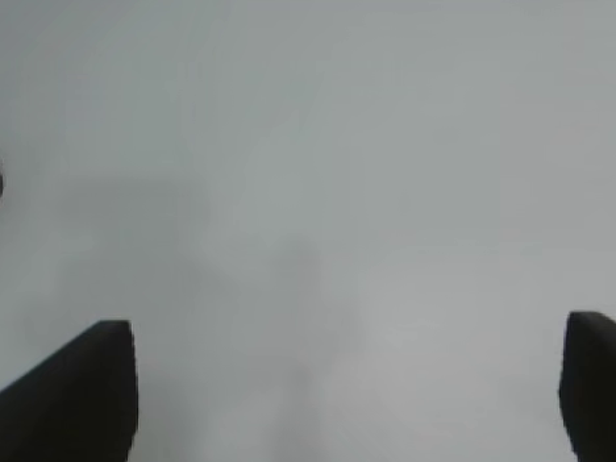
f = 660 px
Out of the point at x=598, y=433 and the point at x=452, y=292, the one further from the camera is the point at x=452, y=292.
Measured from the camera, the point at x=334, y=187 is 42.2 cm away.
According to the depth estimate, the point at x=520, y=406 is 34.3 cm from the camera.
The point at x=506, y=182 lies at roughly 41.2 cm from the camera.
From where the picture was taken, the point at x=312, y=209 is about 41.5 cm away.
